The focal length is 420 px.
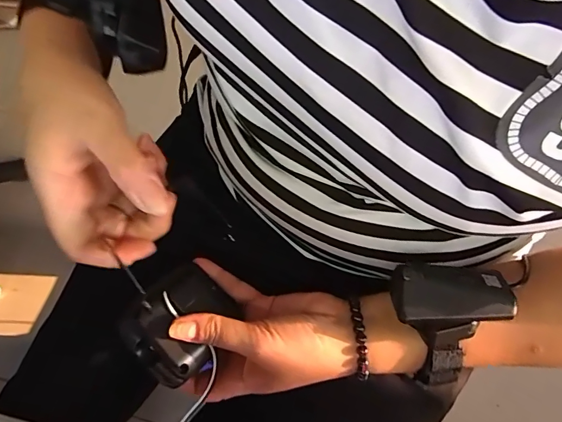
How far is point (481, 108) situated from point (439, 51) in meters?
0.025

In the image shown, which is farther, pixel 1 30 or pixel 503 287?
pixel 1 30

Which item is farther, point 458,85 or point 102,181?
point 102,181

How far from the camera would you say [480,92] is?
0.469 feet

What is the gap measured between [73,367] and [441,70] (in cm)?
47.4

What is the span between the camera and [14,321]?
900mm

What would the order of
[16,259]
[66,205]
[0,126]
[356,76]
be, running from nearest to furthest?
[356,76], [66,205], [16,259], [0,126]

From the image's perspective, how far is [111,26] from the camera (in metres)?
0.255

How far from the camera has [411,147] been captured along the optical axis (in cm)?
16.5

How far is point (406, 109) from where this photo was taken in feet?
0.522

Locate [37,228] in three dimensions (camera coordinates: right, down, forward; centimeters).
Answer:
(-58.8, 4.3, 101.8)

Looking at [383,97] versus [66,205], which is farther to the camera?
[66,205]

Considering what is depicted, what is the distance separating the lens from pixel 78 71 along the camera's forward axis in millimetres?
233

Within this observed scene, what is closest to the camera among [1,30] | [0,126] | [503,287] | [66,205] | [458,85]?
[458,85]

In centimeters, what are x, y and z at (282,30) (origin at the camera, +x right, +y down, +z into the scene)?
(0.1, -7.4, 17.0)

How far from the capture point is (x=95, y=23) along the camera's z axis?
255mm

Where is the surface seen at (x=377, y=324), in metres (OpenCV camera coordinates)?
(0.064, 0.075, 0.273)

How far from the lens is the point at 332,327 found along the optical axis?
0.274m

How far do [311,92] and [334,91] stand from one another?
0.011m

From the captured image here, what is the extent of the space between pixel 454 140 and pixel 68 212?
0.648 feet

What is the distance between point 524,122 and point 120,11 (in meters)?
0.230

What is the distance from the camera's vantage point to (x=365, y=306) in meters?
0.287

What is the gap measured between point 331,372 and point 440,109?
0.186 metres
